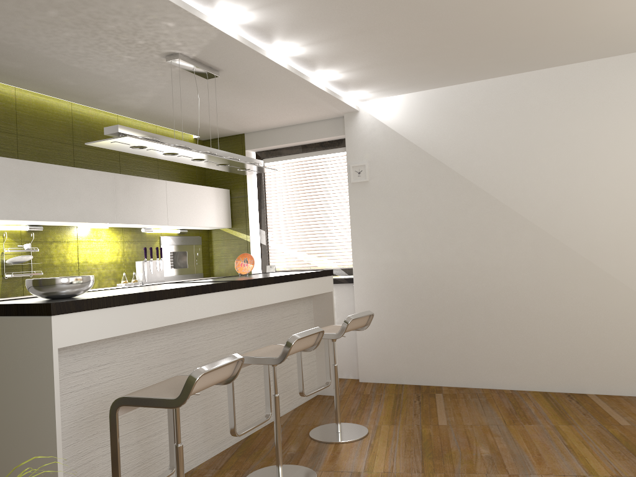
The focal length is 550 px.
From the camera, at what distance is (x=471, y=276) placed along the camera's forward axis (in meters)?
4.96

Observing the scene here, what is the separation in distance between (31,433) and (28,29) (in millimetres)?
2239

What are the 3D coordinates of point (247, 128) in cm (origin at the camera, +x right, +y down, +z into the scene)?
(-76, -118, 591)

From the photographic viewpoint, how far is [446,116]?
506 cm

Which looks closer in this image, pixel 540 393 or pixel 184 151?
pixel 184 151

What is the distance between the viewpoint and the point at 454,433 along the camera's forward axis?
3.77 meters

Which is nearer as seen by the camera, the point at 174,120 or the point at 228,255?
the point at 174,120

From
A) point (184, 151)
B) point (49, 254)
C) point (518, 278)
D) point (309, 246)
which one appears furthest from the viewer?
point (309, 246)

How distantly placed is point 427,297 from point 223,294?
92.0 inches

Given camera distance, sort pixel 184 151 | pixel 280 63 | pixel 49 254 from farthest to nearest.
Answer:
pixel 49 254 > pixel 280 63 > pixel 184 151

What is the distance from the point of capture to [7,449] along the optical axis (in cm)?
245

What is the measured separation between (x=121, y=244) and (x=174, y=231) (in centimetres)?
73

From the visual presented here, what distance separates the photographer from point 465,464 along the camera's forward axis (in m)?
3.23

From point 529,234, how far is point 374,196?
146 centimetres

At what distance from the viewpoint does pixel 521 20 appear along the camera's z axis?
144 inches

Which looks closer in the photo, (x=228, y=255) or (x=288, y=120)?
(x=288, y=120)

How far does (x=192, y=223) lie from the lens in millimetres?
5562

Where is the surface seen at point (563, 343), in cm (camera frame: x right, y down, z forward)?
(207, 89, 464)

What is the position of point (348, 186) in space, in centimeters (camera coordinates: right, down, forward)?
(31, -52, 548)

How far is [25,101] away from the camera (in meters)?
4.32

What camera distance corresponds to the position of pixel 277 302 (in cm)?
406

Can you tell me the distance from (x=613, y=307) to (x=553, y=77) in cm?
198

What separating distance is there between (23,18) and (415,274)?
12.1 feet
